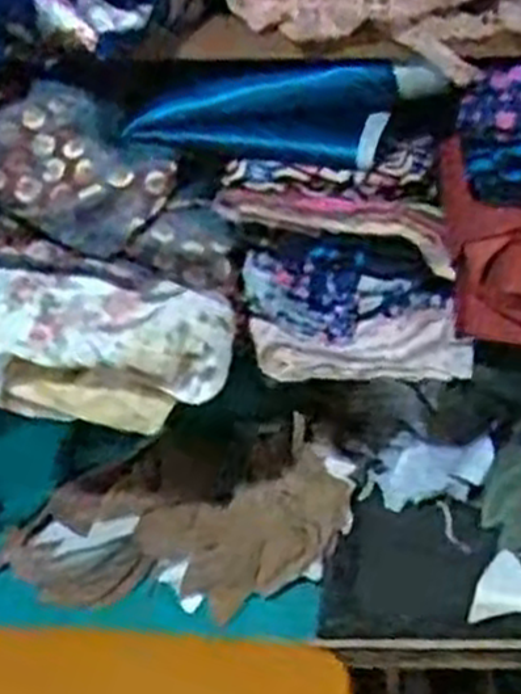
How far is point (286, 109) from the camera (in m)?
0.742
